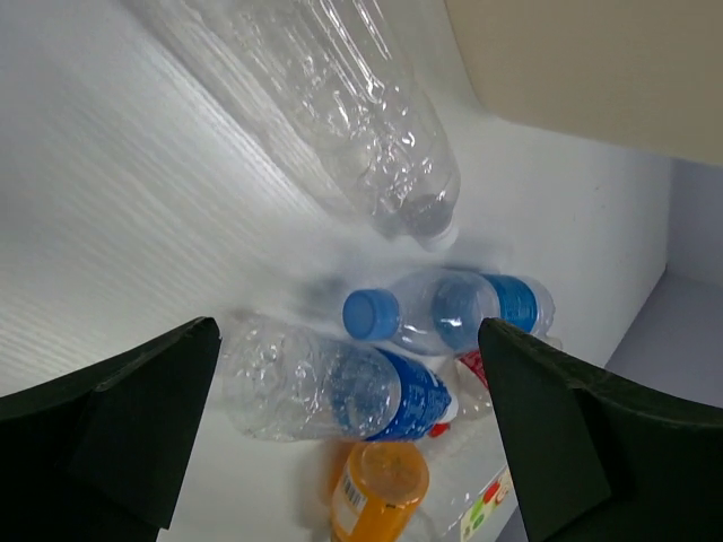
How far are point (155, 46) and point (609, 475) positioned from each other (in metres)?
0.204

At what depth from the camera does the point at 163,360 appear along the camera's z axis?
11.1 centimetres

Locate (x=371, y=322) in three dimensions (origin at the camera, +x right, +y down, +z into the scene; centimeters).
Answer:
(0.4, 2.7, 26.2)

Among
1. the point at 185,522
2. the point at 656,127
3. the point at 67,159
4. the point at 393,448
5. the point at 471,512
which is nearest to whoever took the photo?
the point at 67,159

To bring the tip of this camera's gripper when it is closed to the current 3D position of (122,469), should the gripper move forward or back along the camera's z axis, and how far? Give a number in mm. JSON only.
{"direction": "back", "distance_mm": 57}

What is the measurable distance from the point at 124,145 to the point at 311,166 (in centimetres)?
9.3

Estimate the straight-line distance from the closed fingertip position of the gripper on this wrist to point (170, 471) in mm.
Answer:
67

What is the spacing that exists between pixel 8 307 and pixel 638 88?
0.985 ft

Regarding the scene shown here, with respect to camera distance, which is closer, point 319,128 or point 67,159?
point 67,159

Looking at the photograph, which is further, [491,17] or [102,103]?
[491,17]

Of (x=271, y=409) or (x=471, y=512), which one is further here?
(x=471, y=512)

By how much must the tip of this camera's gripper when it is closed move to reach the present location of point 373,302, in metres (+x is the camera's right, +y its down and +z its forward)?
(0.011, -0.002, 0.115)

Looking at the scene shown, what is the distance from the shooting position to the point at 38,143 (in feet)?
0.535

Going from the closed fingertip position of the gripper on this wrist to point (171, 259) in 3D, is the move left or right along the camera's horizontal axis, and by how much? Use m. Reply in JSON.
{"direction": "left", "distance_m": 0.087}

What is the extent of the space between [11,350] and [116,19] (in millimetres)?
139

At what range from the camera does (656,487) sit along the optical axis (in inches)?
2.39

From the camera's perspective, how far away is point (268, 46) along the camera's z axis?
20.3cm

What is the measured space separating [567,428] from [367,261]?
22.0cm

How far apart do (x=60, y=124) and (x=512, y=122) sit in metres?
0.273

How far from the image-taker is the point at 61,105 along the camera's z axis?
16.3cm

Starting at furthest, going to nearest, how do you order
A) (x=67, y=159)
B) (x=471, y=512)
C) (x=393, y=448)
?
1. (x=471, y=512)
2. (x=393, y=448)
3. (x=67, y=159)

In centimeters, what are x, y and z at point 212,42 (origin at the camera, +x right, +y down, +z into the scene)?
(-6.5, -10.1, 18.8)

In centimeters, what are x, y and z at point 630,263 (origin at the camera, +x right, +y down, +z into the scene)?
(41.9, -2.2, 69.0)

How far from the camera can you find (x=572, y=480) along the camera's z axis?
0.084m

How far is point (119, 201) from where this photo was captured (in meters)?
0.187

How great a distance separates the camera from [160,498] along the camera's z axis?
0.109 m

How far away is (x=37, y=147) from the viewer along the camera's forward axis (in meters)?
0.163
